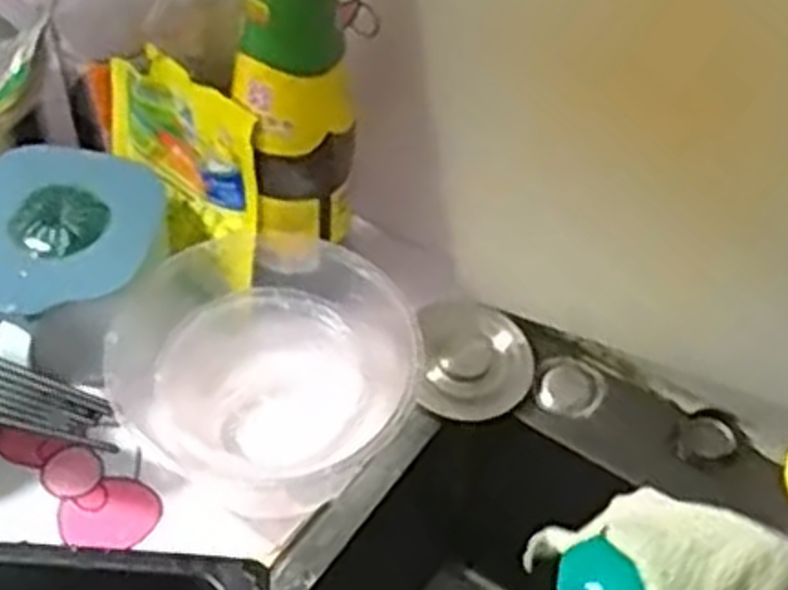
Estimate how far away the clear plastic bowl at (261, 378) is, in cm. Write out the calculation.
Endpoints: (103, 372), (420, 372)
Physical span ~ 17.8 cm
Span in the image = 420 - 103 = 317 px
Focal length ~ 1150 px
Distance from the camera = focal length * physical span / span in the image = 1150 * 17.8 / 317 = 64.6 cm
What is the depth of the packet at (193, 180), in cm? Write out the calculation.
Endpoints: (113, 61), (246, 285)
Physical span ~ 14.8 cm
Span in the image = sqrt((246 - 113)**2 + (285 - 61)**2) = 261 px
Distance from the camera = focal length * physical span / span in the image = 1150 * 14.8 / 261 = 65.2 cm
